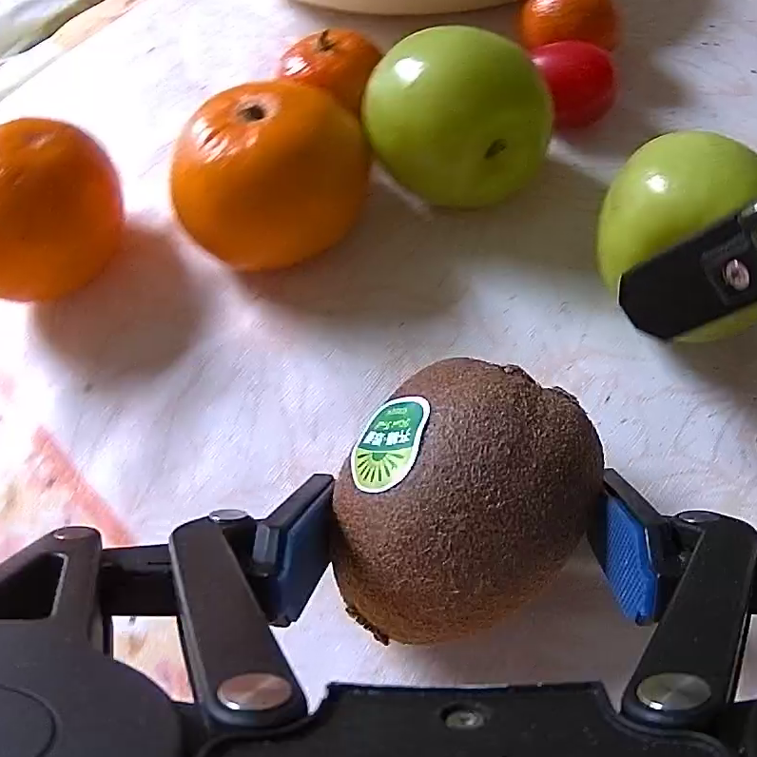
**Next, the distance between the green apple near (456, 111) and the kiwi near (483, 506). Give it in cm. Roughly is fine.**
10 centimeters

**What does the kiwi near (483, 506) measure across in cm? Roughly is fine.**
4 centimeters

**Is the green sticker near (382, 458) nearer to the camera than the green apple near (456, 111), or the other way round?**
The green sticker

